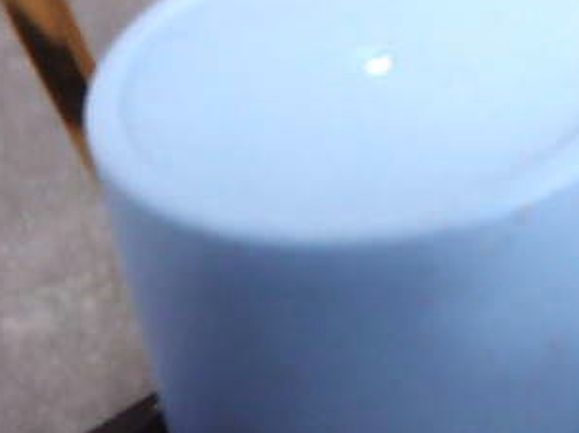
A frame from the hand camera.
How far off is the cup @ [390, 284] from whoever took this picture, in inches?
Approx. 3in
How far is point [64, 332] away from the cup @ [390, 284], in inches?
Approx. 9in
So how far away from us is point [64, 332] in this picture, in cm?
Approx. 28cm
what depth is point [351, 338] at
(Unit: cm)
Approx. 7cm
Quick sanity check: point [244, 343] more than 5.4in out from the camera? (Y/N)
N
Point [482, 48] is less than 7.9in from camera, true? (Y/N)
Y
